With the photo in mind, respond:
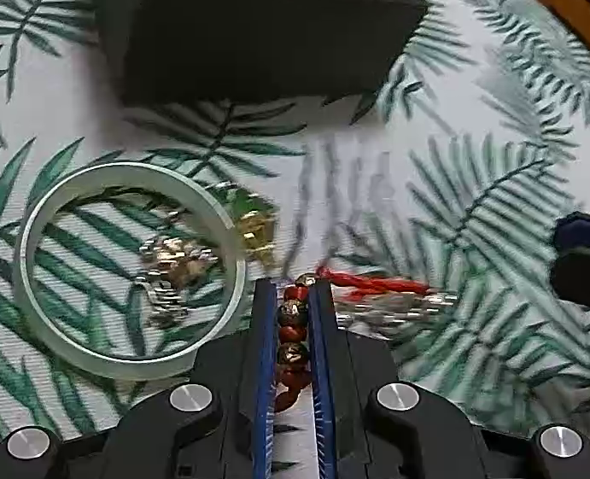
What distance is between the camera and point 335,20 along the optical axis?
190mm

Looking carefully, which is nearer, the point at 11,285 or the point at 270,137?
the point at 11,285

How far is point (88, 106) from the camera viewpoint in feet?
0.597

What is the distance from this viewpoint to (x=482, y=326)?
193 millimetres

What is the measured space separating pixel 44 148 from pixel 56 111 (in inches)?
0.73

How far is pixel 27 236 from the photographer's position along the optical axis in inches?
5.59

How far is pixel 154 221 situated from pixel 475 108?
195mm

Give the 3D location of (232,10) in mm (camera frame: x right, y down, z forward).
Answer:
(-21, -77, 166)

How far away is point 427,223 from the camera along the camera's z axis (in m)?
0.213

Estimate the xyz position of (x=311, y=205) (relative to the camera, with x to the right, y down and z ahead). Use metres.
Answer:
(0.006, -0.013, 0.195)

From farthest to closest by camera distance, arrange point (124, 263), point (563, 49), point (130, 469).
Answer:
point (563, 49) → point (124, 263) → point (130, 469)

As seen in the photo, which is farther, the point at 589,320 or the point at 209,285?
the point at 589,320

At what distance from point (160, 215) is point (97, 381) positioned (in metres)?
0.060

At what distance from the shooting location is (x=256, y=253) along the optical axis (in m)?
0.174

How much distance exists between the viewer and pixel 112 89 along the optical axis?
0.625 feet

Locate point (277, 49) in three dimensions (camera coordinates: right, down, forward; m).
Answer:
(-0.007, -0.073, 0.192)

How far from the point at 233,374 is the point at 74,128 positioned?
12.4 centimetres

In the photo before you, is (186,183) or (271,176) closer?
(186,183)

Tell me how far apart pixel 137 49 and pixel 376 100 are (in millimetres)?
125

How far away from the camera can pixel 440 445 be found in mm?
73

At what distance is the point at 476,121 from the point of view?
0.270 metres

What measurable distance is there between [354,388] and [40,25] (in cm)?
19.8

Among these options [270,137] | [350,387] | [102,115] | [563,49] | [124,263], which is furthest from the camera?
[563,49]
